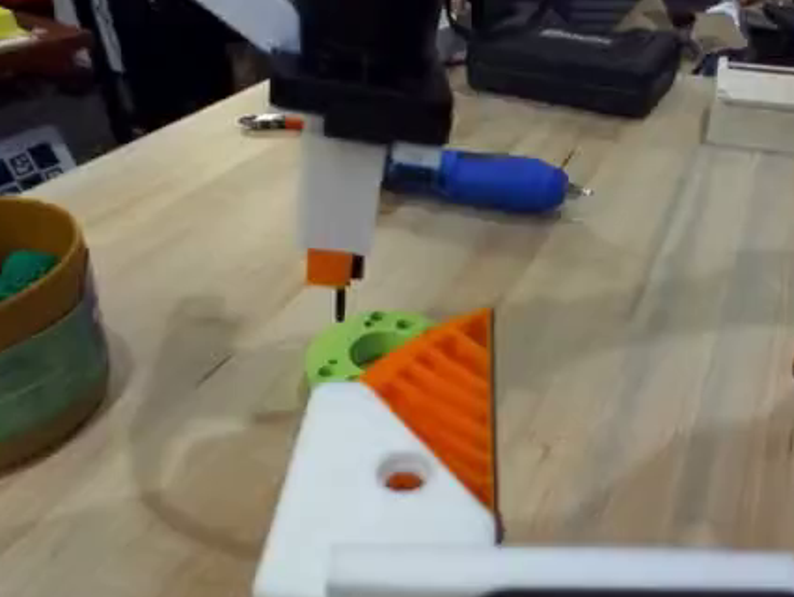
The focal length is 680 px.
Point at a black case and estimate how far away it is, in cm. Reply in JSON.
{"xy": [599, 73], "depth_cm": 76.2}
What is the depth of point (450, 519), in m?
0.125
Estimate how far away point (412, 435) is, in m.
0.143
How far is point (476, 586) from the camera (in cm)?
9.9
